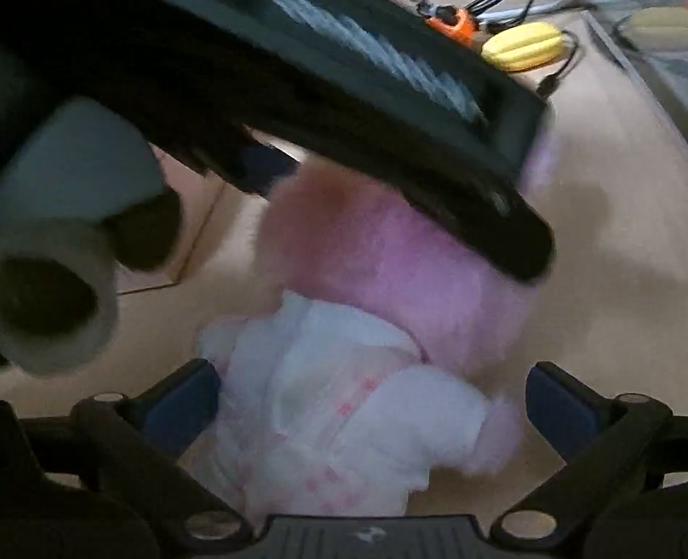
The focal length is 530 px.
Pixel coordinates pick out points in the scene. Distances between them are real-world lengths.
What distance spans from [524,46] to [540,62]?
0.059ft

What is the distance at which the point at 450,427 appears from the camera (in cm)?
12.1

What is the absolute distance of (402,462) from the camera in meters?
0.12

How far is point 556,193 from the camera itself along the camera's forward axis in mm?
234

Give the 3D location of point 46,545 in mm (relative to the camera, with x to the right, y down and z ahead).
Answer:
(-34, 31, 49)

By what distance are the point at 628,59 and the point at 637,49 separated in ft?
0.06

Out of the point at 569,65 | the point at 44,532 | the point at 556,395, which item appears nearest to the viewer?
the point at 44,532

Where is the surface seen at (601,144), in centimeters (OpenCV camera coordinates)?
(13.4, -6.9, 24.9)

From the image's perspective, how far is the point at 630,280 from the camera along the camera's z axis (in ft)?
0.60

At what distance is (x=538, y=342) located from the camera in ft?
0.59

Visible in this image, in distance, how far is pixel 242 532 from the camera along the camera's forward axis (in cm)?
5.8

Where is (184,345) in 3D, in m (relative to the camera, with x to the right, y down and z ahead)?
(-0.074, 0.031, 0.241)

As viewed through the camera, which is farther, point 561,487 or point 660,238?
point 660,238

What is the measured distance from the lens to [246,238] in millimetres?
289

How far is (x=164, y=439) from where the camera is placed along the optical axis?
100 mm

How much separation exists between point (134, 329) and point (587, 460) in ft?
0.79

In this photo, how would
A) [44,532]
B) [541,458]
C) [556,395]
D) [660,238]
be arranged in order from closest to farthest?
[44,532]
[556,395]
[541,458]
[660,238]

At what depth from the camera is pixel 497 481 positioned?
0.15 meters

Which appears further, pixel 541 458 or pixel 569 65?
pixel 569 65

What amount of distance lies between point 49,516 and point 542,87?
33.5cm

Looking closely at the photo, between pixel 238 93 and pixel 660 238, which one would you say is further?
pixel 660 238

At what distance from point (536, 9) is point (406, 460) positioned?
392 millimetres

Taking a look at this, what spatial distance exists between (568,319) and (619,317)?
0.063 feet
